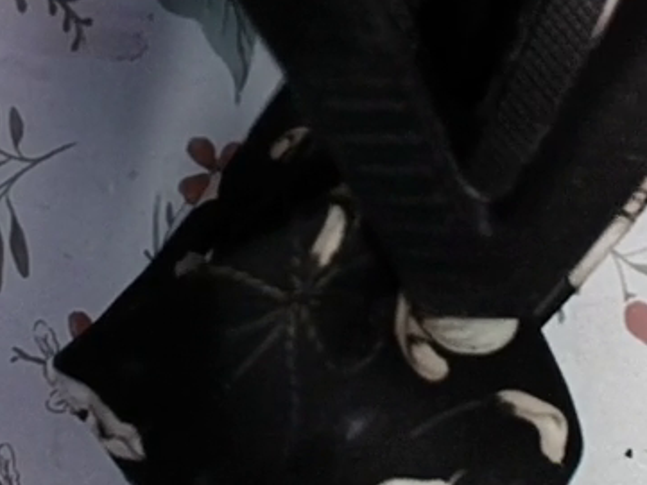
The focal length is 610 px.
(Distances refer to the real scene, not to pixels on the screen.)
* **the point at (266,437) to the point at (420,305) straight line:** 0.02 m.
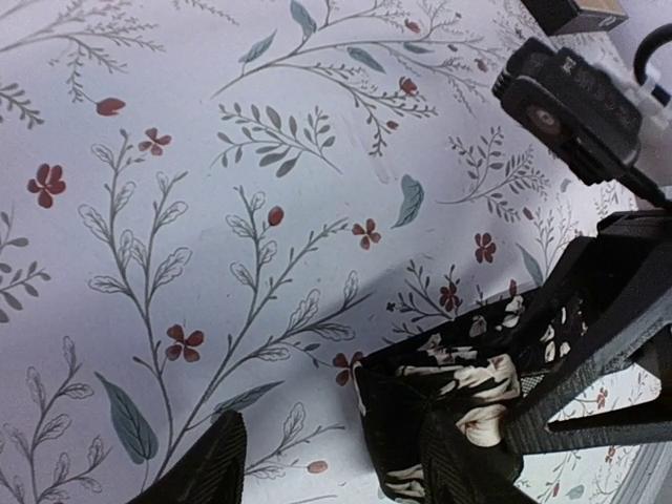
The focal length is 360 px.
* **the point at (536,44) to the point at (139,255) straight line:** 0.15 m.
